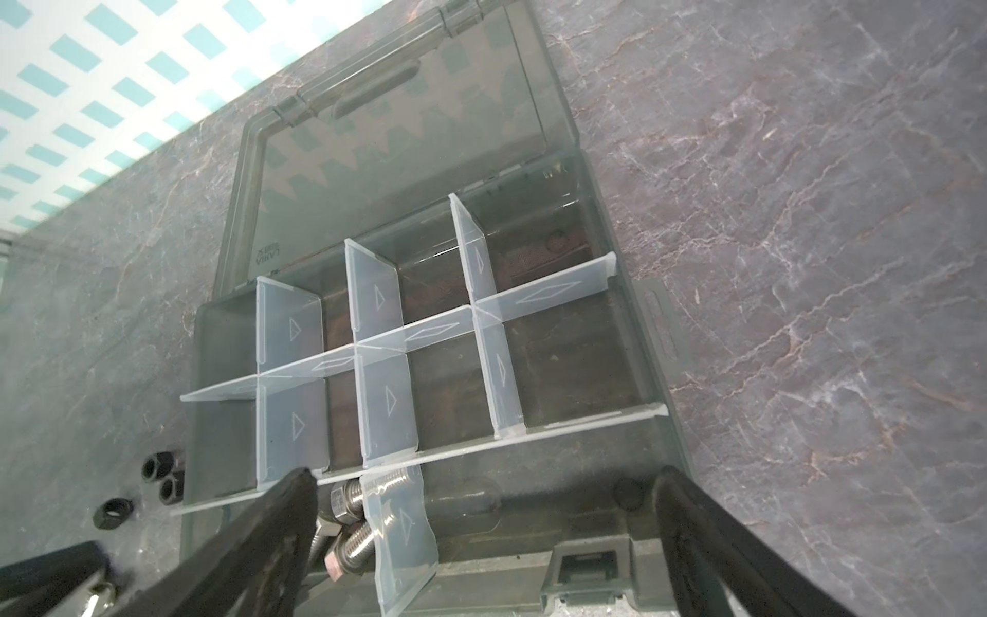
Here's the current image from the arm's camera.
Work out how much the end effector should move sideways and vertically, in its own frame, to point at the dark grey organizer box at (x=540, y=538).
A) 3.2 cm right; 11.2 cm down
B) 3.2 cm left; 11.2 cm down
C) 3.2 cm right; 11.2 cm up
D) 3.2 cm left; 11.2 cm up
A
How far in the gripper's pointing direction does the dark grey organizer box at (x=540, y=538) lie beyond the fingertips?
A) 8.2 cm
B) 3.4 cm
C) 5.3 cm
C
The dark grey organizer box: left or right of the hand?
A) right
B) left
A
